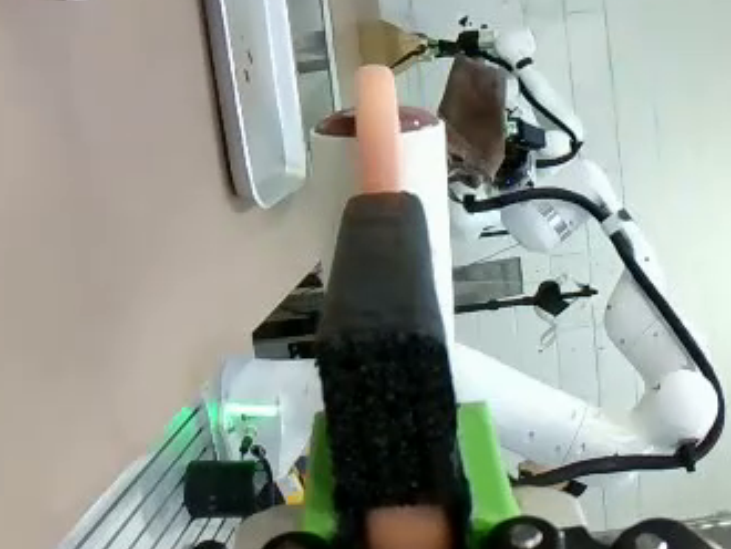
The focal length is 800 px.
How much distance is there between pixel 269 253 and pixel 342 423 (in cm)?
92.0

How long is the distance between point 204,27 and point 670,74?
3366mm

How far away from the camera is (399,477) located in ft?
0.37

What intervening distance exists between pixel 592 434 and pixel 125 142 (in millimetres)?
758

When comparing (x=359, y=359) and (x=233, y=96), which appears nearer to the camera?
(x=359, y=359)

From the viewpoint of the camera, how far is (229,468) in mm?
1027

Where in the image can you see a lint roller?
(395,180)

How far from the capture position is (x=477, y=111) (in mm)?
1031

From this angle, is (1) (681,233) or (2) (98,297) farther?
(1) (681,233)

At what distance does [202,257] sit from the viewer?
78.3cm

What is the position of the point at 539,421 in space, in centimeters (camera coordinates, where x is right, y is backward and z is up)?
(24.1, -108.4, -20.7)

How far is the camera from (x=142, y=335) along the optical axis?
63.8cm

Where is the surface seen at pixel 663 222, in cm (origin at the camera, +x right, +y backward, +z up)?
(151.5, -387.2, 26.2)

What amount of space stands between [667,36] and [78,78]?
11.952 feet

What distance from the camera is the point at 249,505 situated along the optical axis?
102.4cm

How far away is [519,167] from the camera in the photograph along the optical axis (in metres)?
1.18

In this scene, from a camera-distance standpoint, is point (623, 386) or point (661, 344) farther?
point (623, 386)

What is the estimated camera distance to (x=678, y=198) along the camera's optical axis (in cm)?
381.8
